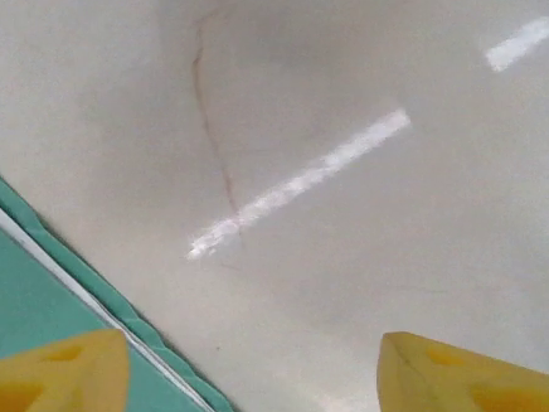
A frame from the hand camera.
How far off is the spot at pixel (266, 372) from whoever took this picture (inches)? 7.7in
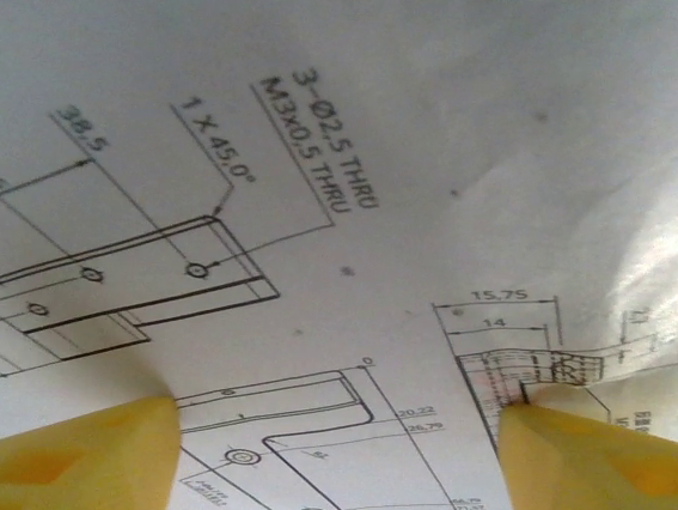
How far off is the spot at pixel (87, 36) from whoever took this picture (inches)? 1.7in
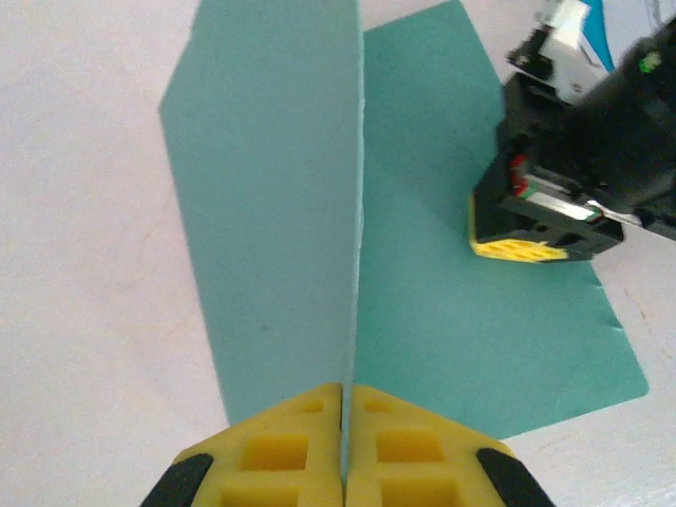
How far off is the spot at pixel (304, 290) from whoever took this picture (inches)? 10.9in
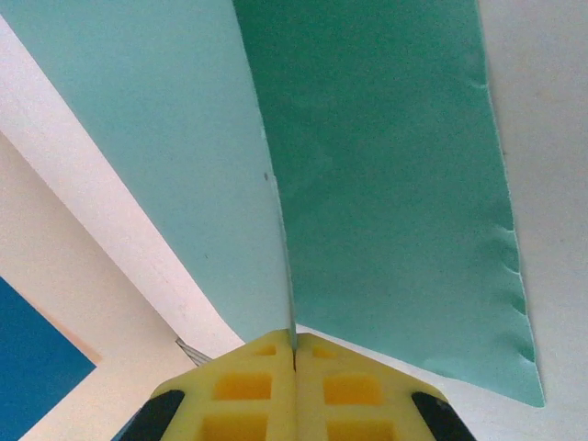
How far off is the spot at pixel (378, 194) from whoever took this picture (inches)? 5.4in
